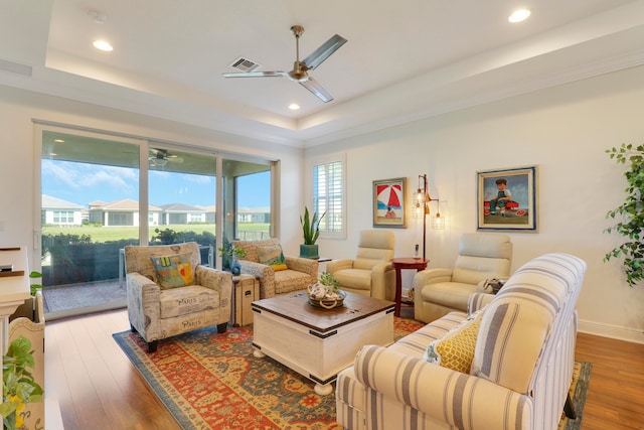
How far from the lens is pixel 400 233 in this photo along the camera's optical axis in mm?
4691

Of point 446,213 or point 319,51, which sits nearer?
point 319,51

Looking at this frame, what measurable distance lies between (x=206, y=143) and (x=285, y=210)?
183 cm

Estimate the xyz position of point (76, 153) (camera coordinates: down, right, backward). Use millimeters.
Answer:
(-763, -3045, -3877)

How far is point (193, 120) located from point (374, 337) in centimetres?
393

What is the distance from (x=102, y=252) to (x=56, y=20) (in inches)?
104

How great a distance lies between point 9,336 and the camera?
3.56 ft

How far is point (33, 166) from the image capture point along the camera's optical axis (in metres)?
3.49

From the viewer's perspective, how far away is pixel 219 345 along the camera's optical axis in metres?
2.92

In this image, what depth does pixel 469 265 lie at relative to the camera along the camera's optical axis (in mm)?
3588

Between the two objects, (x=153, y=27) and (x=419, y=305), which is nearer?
(x=153, y=27)

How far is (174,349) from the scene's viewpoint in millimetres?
2852

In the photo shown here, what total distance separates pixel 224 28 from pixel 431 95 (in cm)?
246

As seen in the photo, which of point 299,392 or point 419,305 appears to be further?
point 419,305

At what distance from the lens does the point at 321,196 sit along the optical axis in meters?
5.88

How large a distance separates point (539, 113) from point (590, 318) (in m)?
2.23

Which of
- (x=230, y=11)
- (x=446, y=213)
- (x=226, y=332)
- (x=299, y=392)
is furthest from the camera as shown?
(x=446, y=213)

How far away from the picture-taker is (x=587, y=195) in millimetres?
3178

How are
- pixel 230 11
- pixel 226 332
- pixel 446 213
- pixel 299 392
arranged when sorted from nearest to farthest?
1. pixel 299 392
2. pixel 230 11
3. pixel 226 332
4. pixel 446 213

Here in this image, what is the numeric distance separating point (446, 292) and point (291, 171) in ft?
12.3

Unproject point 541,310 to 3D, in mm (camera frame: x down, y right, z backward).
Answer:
(302, 696, -987)

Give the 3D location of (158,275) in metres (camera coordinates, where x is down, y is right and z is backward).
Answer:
(0.62, -1.69, -3.22)

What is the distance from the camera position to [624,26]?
253 cm
